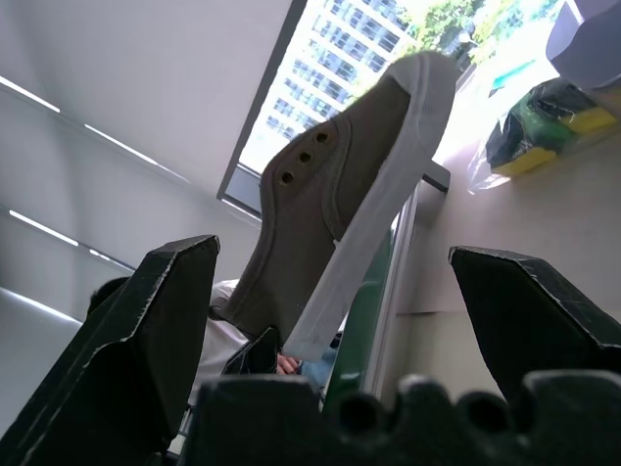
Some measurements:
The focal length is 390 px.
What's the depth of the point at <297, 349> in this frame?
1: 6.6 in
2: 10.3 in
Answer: 1
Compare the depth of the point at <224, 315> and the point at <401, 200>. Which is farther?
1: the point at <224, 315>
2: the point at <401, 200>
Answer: 1
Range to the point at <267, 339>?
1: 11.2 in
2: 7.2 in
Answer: 2
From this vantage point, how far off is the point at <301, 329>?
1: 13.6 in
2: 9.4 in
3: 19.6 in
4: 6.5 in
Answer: 4
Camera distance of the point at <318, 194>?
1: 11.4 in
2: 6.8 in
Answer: 2
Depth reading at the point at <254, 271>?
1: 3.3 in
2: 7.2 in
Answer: 2
